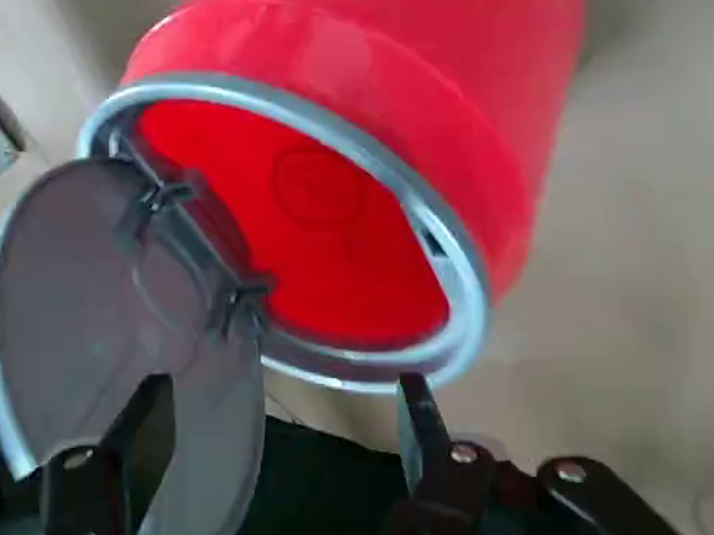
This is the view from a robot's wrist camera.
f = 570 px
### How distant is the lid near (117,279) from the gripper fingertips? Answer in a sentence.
Measured at the fingertips, my distance to the lid near (117,279) is 9.4 cm.

